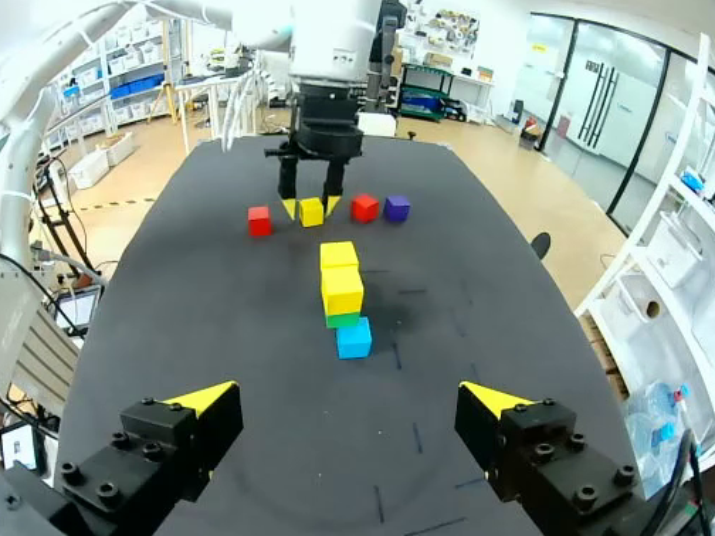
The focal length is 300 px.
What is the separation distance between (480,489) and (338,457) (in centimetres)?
13.6

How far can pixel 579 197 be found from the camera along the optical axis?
8.774 feet

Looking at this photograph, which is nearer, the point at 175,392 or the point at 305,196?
the point at 175,392

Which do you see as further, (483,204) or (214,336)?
(483,204)

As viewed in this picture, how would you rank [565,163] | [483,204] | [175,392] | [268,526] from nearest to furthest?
1. [268,526]
2. [175,392]
3. [483,204]
4. [565,163]

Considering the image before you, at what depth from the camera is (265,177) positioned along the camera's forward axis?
21.17 inches

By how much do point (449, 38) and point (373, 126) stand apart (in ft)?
7.62

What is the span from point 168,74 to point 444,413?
4482mm

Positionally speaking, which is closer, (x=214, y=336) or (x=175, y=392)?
(x=175, y=392)

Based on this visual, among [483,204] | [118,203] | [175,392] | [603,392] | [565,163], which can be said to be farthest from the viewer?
[565,163]

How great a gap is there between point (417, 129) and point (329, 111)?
3336mm

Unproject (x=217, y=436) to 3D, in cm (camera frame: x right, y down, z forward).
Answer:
(-4.5, 5.4, 7.8)

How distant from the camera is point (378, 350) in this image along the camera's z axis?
0.30 m

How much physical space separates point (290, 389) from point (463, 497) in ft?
0.63

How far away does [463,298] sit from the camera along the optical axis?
0.37m

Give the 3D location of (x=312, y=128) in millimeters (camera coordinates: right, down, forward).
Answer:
(-50, -157, 308)

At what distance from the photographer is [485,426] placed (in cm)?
7.8

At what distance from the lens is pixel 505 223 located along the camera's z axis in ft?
1.70

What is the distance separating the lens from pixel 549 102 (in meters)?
3.21

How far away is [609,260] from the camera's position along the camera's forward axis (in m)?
1.88

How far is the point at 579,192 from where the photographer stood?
9.264 feet

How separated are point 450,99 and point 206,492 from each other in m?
4.61

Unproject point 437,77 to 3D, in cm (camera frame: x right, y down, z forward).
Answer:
(111.9, -271.2, 351.2)
